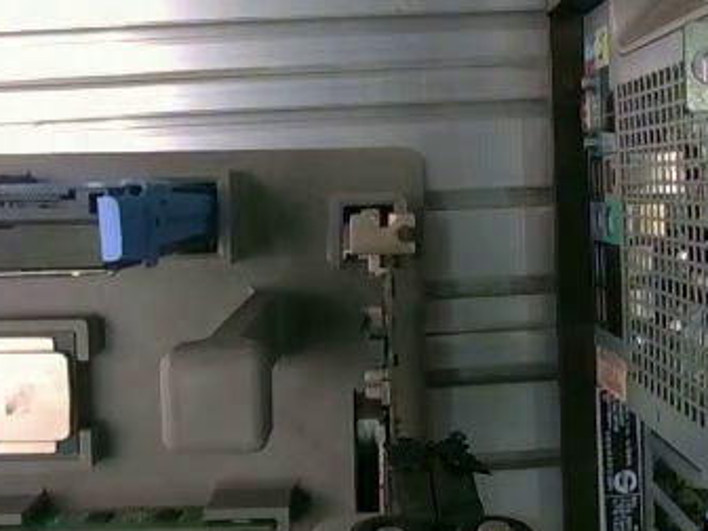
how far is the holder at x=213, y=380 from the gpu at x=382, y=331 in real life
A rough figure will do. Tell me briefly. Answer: I'd say 84 millimeters.
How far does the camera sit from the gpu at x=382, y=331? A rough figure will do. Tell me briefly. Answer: The gpu at x=382, y=331 sits about 299 millimeters away.
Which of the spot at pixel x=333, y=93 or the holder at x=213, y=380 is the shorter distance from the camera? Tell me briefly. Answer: The holder at x=213, y=380 is in front.
